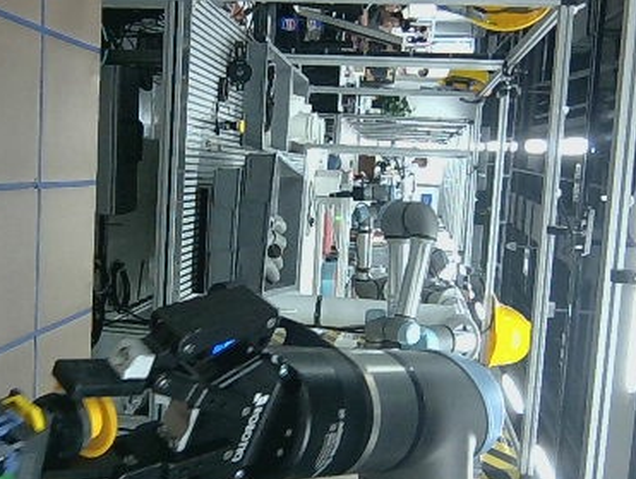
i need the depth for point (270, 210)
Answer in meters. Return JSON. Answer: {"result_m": 2.30}
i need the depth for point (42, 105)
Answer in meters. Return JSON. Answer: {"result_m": 1.22}
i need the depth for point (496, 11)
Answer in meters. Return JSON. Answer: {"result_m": 2.12}
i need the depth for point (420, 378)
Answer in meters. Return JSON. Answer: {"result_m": 0.52}
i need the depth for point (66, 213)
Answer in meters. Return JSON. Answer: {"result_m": 1.33}
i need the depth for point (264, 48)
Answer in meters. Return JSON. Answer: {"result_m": 2.68}
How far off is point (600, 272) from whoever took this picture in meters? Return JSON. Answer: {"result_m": 1.48}
